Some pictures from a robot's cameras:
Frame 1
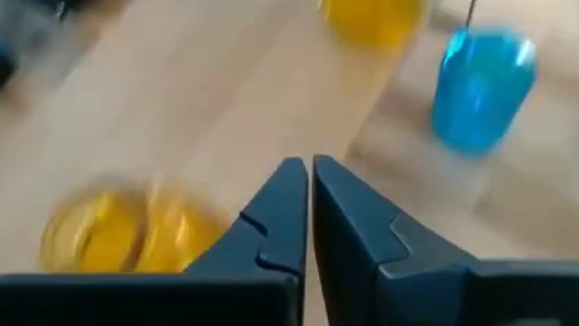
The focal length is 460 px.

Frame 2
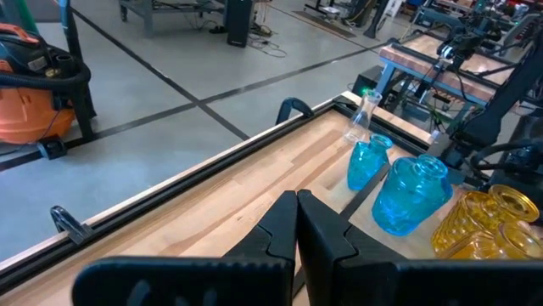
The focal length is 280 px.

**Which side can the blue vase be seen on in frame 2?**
Right

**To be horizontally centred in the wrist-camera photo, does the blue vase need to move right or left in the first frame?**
Left

